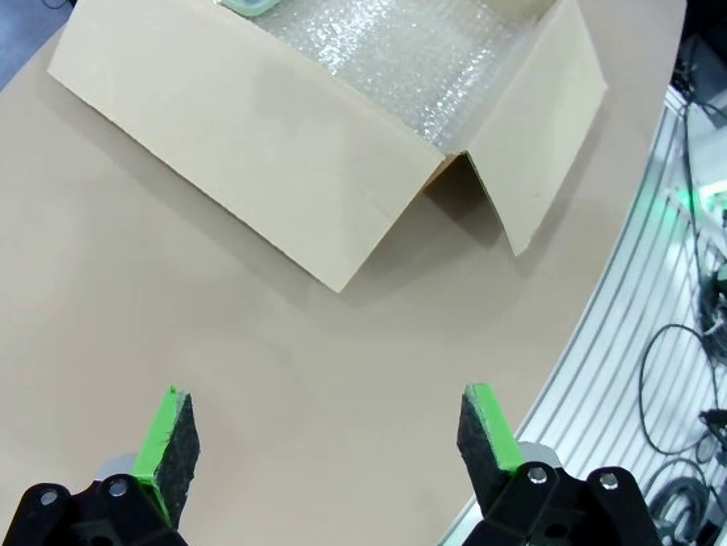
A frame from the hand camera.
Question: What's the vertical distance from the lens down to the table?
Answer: 385 mm

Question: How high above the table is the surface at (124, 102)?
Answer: 39 mm

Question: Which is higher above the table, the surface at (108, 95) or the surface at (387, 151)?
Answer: the surface at (387, 151)

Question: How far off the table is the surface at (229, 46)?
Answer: 86 mm

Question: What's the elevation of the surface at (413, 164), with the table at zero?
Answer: 91 mm

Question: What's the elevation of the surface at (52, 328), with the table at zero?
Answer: 0 mm

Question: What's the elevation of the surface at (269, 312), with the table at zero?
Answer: 0 mm

